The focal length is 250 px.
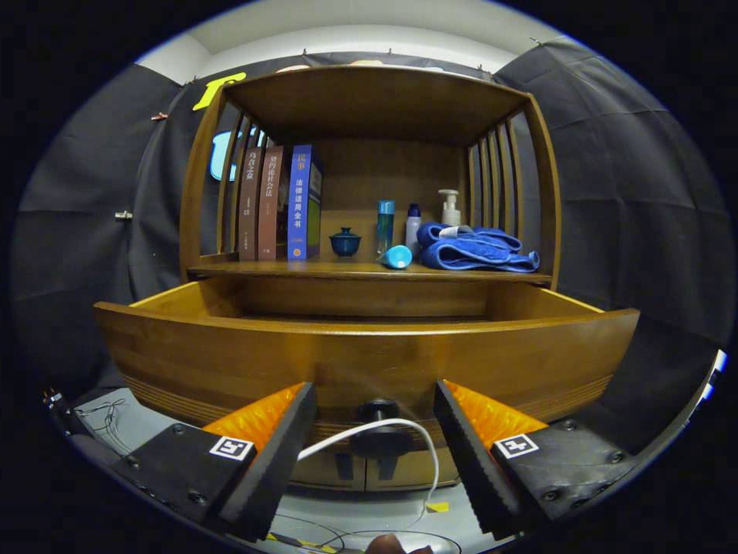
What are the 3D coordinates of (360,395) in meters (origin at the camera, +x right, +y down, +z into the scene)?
(-0.006, 0.086, 0.144)

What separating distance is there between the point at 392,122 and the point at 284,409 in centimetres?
63.7

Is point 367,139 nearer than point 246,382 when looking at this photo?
No

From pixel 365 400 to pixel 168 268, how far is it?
1229 mm

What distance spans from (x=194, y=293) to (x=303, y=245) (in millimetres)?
245

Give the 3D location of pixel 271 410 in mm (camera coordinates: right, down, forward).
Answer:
(-51, 78, 106)

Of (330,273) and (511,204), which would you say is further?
(511,204)

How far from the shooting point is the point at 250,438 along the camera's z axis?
77mm

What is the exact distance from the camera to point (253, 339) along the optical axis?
0.451ft

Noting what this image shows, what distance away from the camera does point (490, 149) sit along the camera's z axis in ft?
1.509

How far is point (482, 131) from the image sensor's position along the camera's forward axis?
0.472 metres

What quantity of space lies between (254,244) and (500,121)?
60.2cm

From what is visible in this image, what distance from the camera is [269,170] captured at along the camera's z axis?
440 millimetres

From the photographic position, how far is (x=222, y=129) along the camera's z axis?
2.756 feet

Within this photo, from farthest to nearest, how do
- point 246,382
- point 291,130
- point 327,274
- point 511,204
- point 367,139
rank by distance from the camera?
point 367,139, point 291,130, point 511,204, point 327,274, point 246,382

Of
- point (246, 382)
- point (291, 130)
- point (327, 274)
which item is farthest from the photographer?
point (291, 130)

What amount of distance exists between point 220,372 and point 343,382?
8.8 centimetres

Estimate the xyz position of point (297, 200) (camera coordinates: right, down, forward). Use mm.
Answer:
(-140, -173, 461)

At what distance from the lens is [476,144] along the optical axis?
1.808ft

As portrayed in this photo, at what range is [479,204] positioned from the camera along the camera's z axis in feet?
1.947

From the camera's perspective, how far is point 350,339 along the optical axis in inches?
5.41

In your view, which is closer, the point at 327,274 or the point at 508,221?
the point at 327,274
